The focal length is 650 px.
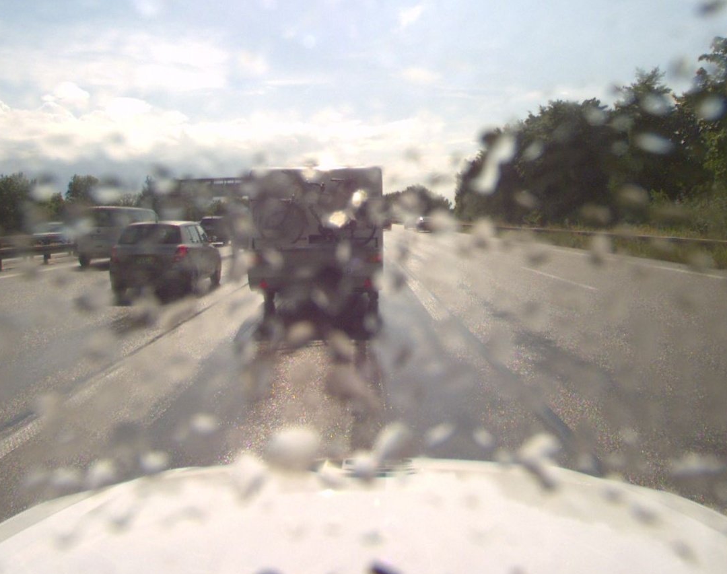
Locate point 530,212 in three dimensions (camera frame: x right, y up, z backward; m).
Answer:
(13.56, 6.14, -53.30)

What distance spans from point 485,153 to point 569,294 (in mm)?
50541

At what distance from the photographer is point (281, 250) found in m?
10.1

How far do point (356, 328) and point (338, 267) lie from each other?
0.97 meters

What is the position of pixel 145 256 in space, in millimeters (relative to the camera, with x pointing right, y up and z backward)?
(-4145, 600, -12304)

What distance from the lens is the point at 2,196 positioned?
219 feet

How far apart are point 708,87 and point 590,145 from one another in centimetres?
1768

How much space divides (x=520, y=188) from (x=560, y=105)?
17184mm

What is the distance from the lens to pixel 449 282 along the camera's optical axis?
15171 millimetres

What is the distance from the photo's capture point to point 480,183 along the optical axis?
6896 centimetres

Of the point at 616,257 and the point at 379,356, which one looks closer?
the point at 379,356

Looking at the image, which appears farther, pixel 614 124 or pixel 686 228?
pixel 614 124

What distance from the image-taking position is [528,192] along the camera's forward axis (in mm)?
52789

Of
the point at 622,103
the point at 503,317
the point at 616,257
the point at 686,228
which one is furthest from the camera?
the point at 622,103

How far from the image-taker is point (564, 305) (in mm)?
10928

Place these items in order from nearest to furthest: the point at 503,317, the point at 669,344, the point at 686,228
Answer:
the point at 669,344 < the point at 503,317 < the point at 686,228

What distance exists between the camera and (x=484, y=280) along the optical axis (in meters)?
15.5

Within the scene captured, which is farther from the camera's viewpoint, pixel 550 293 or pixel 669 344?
pixel 550 293

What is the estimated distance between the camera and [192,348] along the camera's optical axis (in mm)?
7774

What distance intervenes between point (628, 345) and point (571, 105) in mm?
36981

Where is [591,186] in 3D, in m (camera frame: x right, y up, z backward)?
(13.62, 6.04, -38.89)

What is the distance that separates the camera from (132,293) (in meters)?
12.6

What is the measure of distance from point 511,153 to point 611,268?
3209cm
